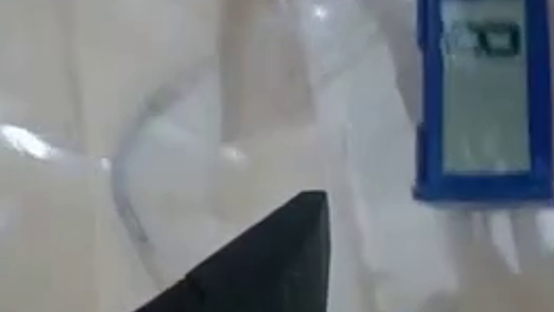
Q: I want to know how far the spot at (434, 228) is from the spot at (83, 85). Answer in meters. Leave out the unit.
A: 0.129
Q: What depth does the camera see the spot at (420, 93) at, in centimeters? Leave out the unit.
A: 18.9
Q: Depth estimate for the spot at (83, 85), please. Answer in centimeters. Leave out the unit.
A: 24.1
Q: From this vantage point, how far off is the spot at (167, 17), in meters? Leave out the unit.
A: 0.230
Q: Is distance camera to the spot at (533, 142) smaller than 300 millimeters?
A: Yes
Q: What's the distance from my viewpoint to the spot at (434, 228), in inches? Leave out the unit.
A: 7.2
